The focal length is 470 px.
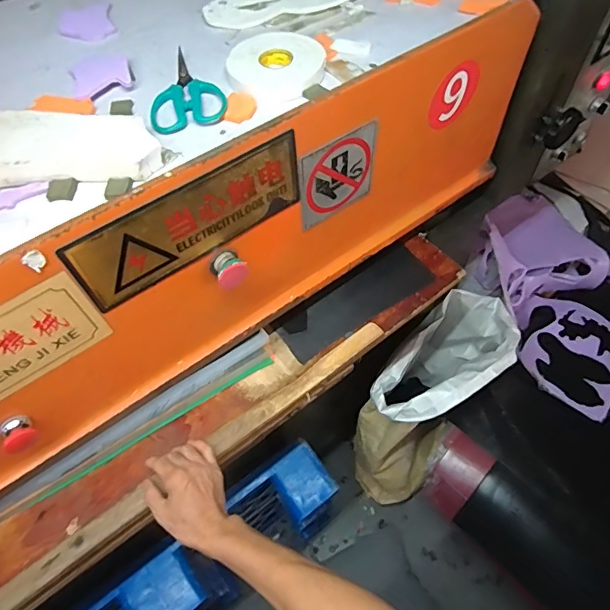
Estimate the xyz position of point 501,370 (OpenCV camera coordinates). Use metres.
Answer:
(0.421, 0.141, 0.999)

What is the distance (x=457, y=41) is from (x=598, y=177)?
60.77 inches

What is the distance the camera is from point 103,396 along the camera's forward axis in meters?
0.619

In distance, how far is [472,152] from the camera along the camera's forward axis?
0.820 m

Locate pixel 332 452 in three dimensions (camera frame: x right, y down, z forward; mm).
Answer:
(97, 516, 1631)

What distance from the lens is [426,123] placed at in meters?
0.685

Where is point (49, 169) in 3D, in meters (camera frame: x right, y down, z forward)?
(-0.256, -0.135, 0.466)

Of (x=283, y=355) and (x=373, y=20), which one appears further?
(x=283, y=355)

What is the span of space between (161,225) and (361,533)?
4.215ft

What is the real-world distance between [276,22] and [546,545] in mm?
1379

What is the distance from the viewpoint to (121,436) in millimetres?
688

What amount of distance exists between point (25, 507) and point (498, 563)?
1.289 metres

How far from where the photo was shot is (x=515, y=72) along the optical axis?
72.9 cm

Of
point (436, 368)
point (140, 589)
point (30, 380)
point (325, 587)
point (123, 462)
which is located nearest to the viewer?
point (325, 587)

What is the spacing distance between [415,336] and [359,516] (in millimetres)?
683

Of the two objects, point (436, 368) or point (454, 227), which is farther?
point (436, 368)

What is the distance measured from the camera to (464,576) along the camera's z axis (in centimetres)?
137.8

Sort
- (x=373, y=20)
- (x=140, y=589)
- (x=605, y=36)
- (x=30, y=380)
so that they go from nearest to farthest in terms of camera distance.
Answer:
(x=30, y=380) → (x=373, y=20) → (x=605, y=36) → (x=140, y=589)

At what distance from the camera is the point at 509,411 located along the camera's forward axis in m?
1.196

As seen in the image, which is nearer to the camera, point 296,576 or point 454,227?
point 296,576

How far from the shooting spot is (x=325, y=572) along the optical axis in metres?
0.494

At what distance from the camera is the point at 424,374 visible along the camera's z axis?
150.3 cm

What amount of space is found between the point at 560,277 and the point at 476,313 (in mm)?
315
